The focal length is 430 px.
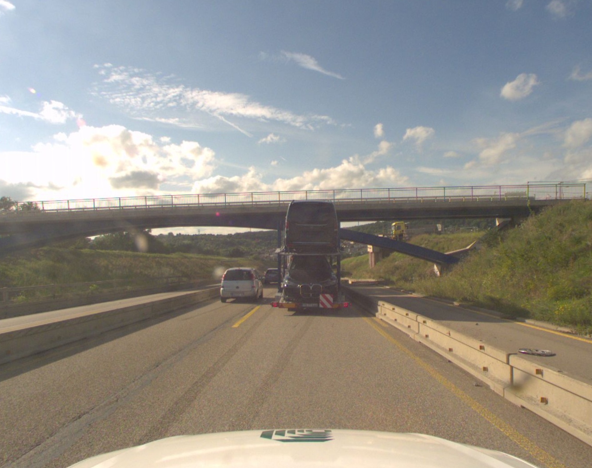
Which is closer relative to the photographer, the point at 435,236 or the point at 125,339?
the point at 125,339

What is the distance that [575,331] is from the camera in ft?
30.8

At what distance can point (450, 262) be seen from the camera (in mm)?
41802

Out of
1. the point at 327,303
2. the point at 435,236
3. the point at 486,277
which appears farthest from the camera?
the point at 435,236

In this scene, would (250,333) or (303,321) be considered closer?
(250,333)

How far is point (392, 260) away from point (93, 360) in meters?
57.4

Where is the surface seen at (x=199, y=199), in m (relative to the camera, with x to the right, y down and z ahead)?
(-8.98, -3.10, 40.09)

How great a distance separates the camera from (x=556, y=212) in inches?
999

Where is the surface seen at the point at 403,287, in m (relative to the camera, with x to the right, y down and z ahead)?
(6.83, 3.41, 27.61)

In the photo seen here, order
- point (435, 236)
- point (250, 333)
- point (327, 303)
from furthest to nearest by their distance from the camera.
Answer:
point (435, 236)
point (327, 303)
point (250, 333)

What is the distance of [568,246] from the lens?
18.5m

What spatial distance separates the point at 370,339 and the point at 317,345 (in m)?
1.36

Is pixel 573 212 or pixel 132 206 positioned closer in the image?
pixel 573 212

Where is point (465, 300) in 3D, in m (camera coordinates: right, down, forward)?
(6.04, 2.37, 15.44)

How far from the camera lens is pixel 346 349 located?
7.81 meters

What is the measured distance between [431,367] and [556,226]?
63.2 feet

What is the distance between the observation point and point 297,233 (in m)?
14.5

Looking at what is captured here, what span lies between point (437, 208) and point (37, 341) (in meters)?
37.3

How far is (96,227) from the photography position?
42.5 m

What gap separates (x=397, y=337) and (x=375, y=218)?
3540 cm

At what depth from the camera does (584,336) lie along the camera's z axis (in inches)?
357

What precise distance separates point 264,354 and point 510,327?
660 cm

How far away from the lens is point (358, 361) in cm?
681
